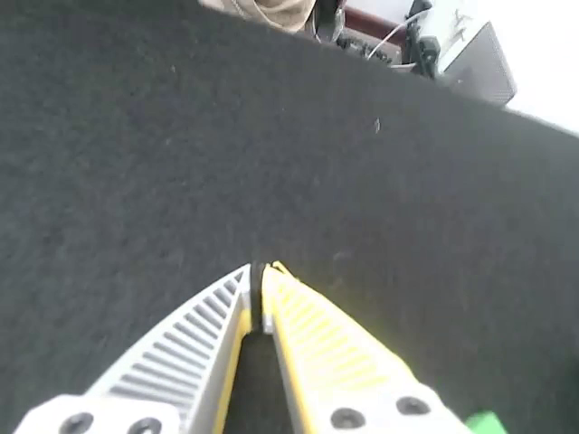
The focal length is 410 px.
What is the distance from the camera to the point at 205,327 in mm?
98

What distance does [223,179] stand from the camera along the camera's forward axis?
0.152 m

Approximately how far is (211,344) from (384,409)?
0.040 metres

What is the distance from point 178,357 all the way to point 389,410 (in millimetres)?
44

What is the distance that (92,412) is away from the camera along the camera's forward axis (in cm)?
7.0

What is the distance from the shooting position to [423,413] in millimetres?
74

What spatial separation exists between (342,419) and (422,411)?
0.015 meters

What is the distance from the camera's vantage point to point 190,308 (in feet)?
0.339

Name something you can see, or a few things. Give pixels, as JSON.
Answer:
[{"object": "black table", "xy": [181, 136]}]

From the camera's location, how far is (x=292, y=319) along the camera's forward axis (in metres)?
0.104

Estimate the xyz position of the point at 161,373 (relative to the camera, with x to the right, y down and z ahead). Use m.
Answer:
(-0.024, 0.033, 0.084)

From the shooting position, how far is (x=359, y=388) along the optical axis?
0.259ft

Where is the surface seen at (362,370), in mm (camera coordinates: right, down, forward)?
(17, 33, 85)

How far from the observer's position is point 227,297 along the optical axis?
4.38 inches

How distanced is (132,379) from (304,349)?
37mm
